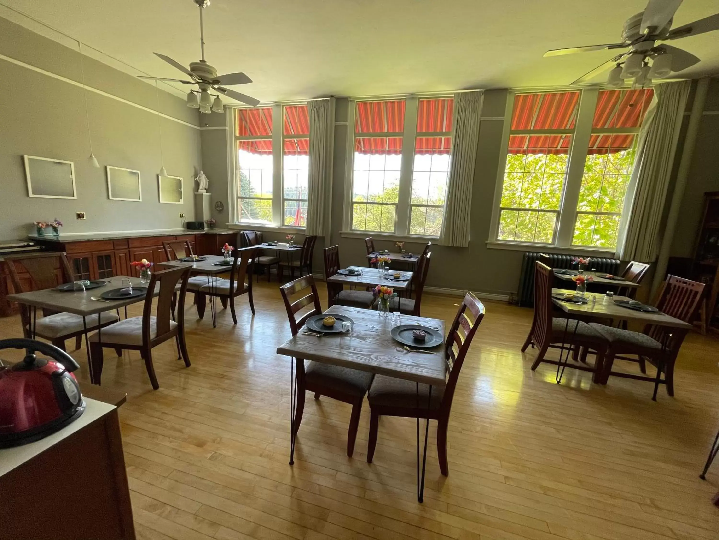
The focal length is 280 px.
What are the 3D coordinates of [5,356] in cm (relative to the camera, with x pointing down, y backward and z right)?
(78, -256, -322)

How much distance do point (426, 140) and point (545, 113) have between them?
2002 mm

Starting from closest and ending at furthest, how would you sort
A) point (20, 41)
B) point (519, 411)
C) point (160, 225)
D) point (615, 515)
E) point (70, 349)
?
point (615, 515) → point (519, 411) → point (70, 349) → point (20, 41) → point (160, 225)

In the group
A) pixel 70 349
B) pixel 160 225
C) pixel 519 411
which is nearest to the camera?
pixel 519 411

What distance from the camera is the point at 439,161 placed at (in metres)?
5.30

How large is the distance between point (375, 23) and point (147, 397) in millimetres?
4304

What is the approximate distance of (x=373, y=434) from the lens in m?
1.64

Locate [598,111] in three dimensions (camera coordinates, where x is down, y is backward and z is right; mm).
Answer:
(-2588, -4602, 3913)

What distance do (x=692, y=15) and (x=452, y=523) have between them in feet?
16.8

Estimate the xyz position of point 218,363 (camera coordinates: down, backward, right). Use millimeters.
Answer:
(900, -2691, -1351)

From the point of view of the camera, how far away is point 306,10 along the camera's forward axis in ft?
9.84

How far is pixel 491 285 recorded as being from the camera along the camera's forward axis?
525 centimetres

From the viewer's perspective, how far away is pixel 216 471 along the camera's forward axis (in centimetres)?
159

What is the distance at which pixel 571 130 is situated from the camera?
472cm

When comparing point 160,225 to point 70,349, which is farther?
point 160,225

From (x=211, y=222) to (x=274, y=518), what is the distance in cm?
654

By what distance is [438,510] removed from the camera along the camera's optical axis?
144 cm

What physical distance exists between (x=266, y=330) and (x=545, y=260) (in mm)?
4390

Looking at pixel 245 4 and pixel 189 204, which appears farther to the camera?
pixel 189 204

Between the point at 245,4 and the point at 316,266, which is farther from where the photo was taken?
the point at 316,266

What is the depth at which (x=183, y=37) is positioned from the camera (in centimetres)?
361

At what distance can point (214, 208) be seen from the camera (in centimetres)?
669

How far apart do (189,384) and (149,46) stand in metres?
4.56
